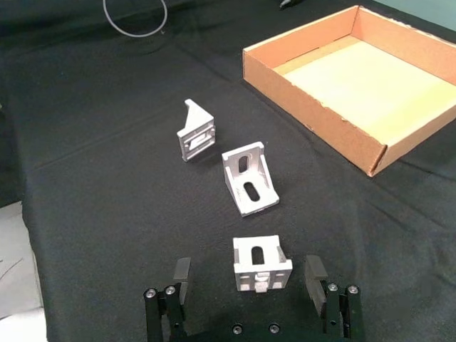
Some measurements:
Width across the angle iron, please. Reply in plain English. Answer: Width-wise, the angle iron comes in at 0.03 metres.
